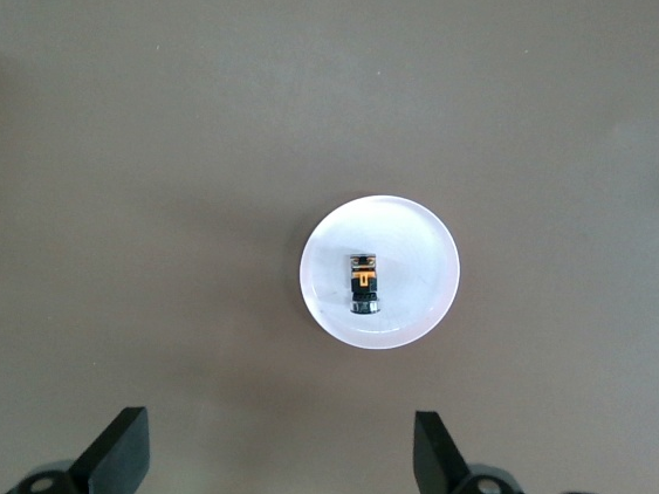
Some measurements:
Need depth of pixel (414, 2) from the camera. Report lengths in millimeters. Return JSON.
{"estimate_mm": 484}
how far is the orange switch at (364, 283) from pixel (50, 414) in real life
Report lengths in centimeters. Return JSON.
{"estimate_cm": 44.5}
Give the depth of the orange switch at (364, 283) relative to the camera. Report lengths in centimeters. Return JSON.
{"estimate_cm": 51.7}
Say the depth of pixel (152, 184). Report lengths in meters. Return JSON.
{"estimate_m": 0.515}
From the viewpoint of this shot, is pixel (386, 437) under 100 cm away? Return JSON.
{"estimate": true}
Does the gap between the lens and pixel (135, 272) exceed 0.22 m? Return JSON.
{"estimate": true}
